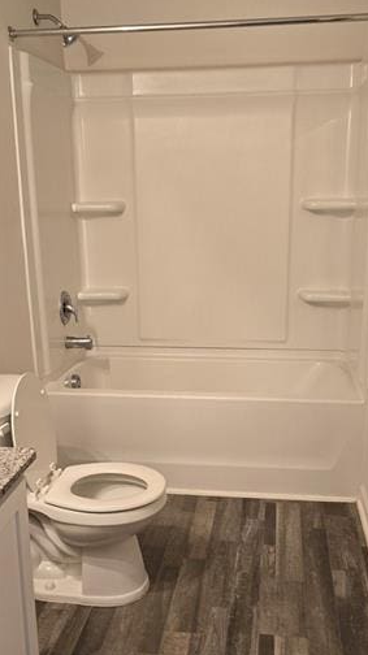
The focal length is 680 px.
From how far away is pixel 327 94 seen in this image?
3.37 metres

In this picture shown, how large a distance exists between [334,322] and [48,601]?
6.67 feet

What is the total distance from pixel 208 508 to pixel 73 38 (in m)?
2.22

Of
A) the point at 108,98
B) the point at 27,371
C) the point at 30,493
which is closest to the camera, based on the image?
the point at 30,493

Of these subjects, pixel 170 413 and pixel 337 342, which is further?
pixel 337 342

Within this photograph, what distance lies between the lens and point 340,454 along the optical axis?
9.78 ft

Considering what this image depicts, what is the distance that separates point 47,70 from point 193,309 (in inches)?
54.2

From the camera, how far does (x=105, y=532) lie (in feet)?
7.12

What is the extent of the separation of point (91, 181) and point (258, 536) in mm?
2042

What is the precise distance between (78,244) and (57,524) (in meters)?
1.87

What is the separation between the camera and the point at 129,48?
11.4 feet

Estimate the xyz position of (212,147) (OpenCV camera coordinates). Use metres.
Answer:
(0.15, -0.92, 3.54)

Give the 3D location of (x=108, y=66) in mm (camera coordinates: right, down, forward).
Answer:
(-380, -1311, 3510)

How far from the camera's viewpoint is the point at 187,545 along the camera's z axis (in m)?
2.67

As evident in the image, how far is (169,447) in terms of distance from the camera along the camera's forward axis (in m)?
3.10

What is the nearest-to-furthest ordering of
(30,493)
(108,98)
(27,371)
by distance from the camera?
1. (30,493)
2. (27,371)
3. (108,98)

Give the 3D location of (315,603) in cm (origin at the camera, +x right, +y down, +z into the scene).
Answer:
(45, 95, 228)

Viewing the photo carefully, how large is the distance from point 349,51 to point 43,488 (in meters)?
2.46

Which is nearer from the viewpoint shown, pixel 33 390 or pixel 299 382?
pixel 33 390

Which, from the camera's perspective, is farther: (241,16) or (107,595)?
(241,16)

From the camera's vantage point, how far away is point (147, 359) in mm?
3757

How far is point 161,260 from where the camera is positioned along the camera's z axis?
3.69 metres

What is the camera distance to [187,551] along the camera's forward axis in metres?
2.62
